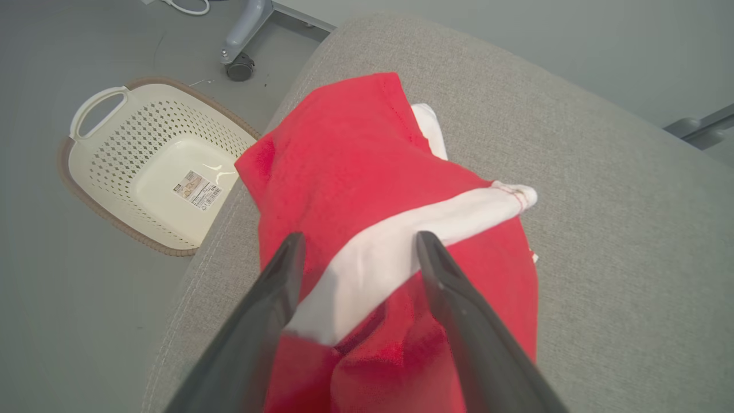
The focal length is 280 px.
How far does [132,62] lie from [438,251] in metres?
0.862

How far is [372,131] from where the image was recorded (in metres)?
0.155

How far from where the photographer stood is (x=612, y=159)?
276 millimetres

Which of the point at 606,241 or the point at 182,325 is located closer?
the point at 182,325

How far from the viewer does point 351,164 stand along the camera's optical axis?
133mm

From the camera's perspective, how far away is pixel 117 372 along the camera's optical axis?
450mm

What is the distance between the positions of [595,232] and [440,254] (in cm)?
23.1

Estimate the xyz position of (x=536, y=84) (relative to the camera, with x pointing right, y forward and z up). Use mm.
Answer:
(186, 302, 130)

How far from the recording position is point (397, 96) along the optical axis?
0.624ft

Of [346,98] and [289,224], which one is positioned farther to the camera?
[346,98]

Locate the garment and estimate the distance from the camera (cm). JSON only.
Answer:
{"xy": [344, 148], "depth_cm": 14.1}

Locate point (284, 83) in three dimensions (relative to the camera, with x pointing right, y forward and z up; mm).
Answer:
(-190, 653, 278)

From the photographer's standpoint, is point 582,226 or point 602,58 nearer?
point 582,226

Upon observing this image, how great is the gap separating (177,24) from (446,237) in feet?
2.888

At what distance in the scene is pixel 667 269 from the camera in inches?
9.44

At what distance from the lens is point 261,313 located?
0.070 meters

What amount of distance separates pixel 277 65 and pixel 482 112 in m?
0.567

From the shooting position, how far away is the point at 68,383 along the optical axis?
43.3 centimetres
